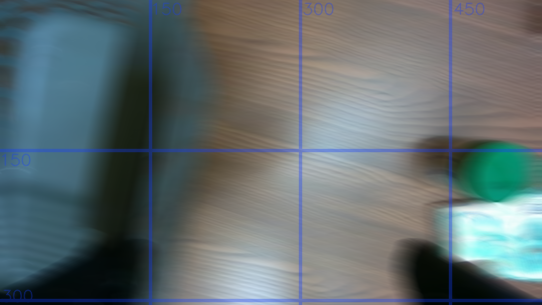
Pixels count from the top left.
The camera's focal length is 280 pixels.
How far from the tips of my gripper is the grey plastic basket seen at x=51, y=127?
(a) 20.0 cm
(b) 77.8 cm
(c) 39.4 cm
(c)
